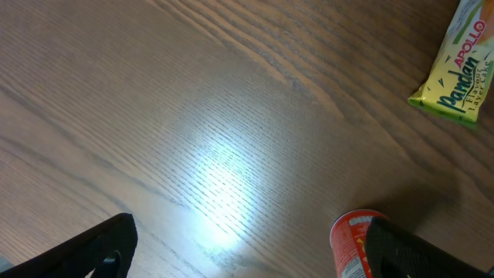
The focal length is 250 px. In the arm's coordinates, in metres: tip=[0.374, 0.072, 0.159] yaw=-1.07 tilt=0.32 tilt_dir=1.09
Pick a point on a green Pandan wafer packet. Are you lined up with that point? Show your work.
Green Pandan wafer packet: at (459, 69)
Where the gripper would land: (278, 141)
Error right in the picture ≈ 0.140 m
Error up in the picture ≈ 0.069 m
Picture right, in the arm's axes = (cos(yaw), sin(yaw)) = (cos(-1.07), sin(-1.07)) = (0.480, -0.877)
Picture up, in the arm's axes = (-sin(yaw), cos(yaw)) = (0.877, 0.480)
Move = error right × picture right + error up × picture up = 0.140 × (0.480, -0.877) + 0.069 × (0.877, 0.480) = (0.128, -0.090) m
Goal = tip + move = (0.374, 0.072) + (0.128, -0.090) = (0.502, -0.018) m
Length of the move = √(0.128² + (-0.090)²) = 0.156 m
Lined up (within 0.02 m)? 0.156 ≥ 0.02, so no
